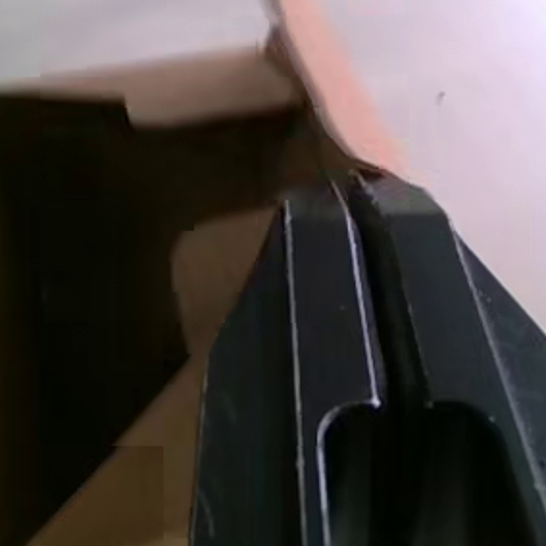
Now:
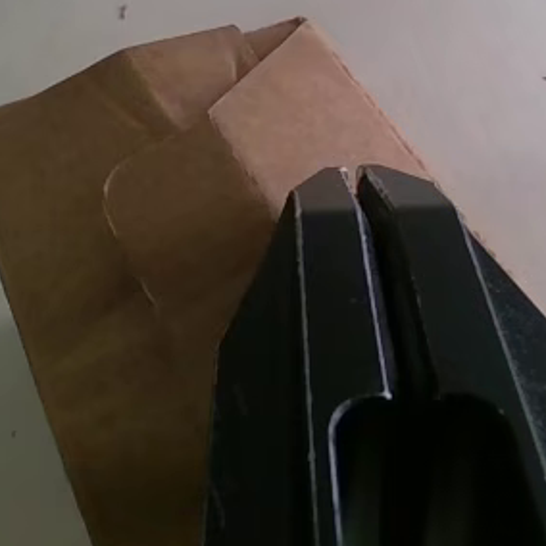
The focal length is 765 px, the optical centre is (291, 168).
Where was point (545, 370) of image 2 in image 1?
on the gripper
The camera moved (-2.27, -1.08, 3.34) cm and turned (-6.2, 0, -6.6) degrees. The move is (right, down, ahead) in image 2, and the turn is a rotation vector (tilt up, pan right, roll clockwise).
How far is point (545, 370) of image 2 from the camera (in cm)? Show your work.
Same point in image 1: it moves with the camera, so can't triangulate
Depth ≈ 6.4 cm
